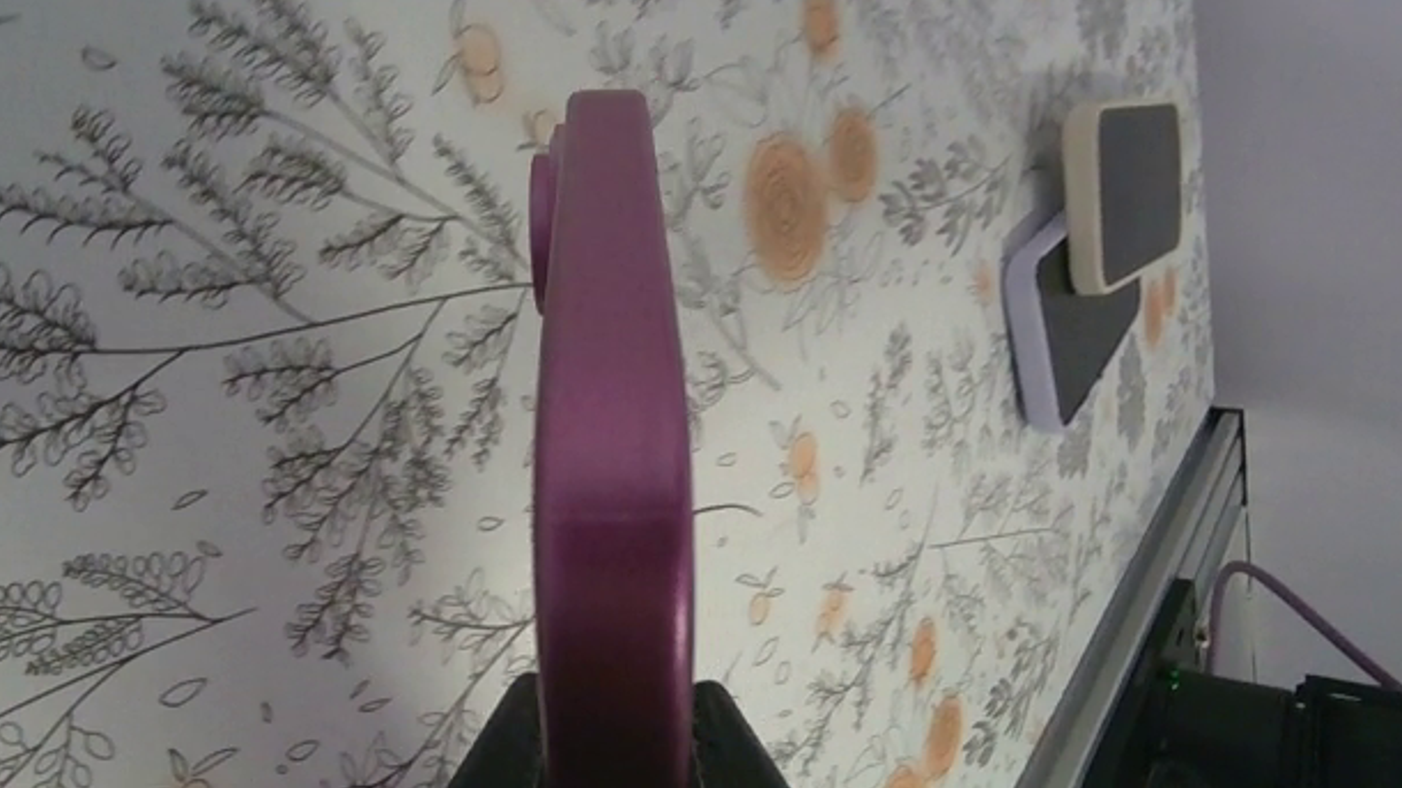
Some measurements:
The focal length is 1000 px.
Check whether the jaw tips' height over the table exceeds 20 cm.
Nope
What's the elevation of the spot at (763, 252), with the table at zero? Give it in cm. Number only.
0.0
